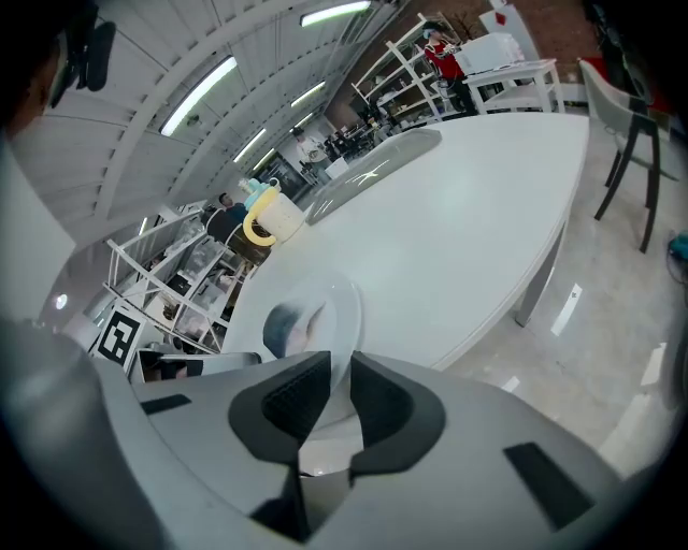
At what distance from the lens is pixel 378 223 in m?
0.200

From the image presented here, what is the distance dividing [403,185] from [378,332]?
0.213m

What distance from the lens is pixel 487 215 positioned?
0.343ft

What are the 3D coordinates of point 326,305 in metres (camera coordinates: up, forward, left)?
(-0.032, 0.148, 0.016)

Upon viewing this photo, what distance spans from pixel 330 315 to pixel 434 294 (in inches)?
3.40

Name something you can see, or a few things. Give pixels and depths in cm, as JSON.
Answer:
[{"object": "plate", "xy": [342, 309], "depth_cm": 14.1}]

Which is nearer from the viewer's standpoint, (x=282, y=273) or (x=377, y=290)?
(x=377, y=290)

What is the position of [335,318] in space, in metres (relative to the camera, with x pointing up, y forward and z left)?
(-0.040, 0.136, 0.006)

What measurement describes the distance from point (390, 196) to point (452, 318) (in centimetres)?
19.6

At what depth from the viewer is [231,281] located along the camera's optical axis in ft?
6.397

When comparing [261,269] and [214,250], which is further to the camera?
[214,250]

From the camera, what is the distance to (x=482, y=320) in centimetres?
7.5

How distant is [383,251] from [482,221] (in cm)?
9.5

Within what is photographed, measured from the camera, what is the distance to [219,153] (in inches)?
116.72

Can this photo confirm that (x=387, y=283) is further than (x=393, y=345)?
Yes

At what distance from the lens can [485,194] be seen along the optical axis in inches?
4.51

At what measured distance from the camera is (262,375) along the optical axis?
0.065 metres

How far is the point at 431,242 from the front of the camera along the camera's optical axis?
13.0 centimetres
